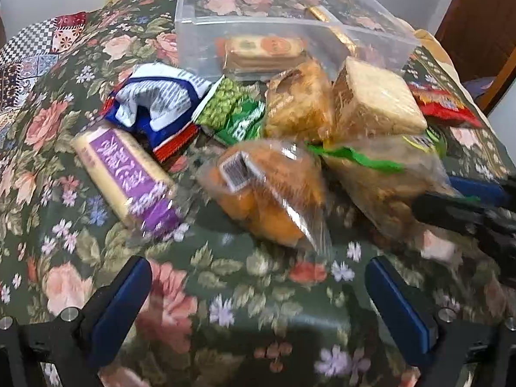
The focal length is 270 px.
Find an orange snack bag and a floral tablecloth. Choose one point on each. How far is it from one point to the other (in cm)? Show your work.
Orange snack bag: pixel (268, 193), depth ≈ 13.6 cm
Floral tablecloth: pixel (216, 336), depth ≈ 12.1 cm
Gap across the image ≈ 7.9 cm
Depth gap = 13.6 - 12.1 = 1.5 cm
Straight-line distance = sqrt(gap across the image^2 + depth gap^2) = sqrt(7.9^2 + 1.5^2) = 8.0 cm
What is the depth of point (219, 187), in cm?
14.1
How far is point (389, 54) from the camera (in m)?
0.23
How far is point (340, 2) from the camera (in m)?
0.31
